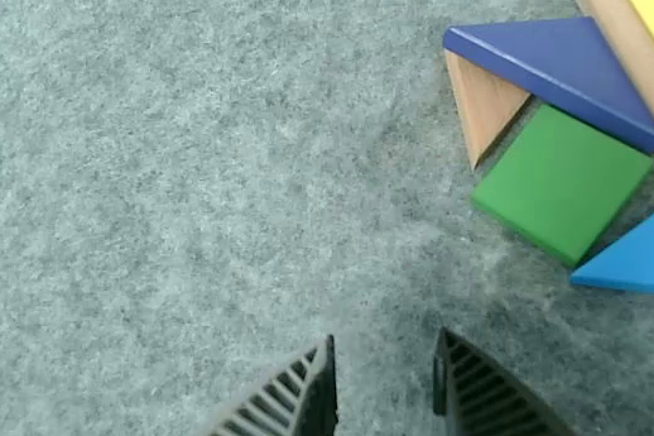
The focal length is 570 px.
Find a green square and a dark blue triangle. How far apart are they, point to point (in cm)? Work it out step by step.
Green square: at (564, 177), depth ≈ 14.8 cm
Dark blue triangle: at (562, 61), depth ≈ 15.7 cm
Gap in the image plane ≈ 3.3 cm
Depth gap = 15.7 - 14.8 = 0.9 cm
Total distance = √(gap in the image plane² + depth gap²) = √(3.3² + 0.9²) = 3.4 cm
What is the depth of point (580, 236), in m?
0.143
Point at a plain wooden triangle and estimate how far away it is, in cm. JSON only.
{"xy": [489, 101], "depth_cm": 16.3}
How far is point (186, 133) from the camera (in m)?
0.187
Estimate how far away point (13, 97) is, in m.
0.206
